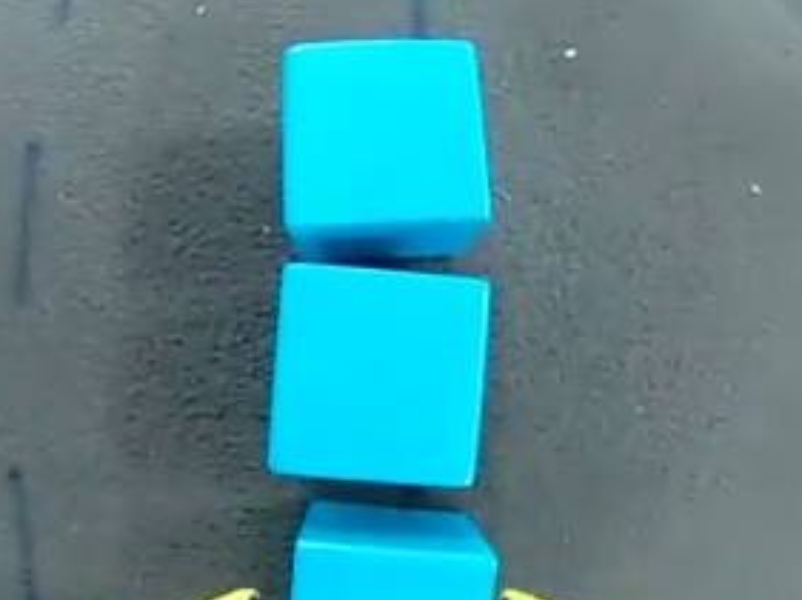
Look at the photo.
Query: What's the grasp width for the resting blue cube @ (x=381, y=347)?
[1] 134 millimetres
[2] 29 millimetres
[3] 63 millimetres
Result: [2] 29 millimetres
Query: What distance separates the resting blue cube @ (x=381, y=347) from the camera?
[1] 82 millimetres
[2] 41 millimetres
[3] 21 millimetres
Result: [1] 82 millimetres
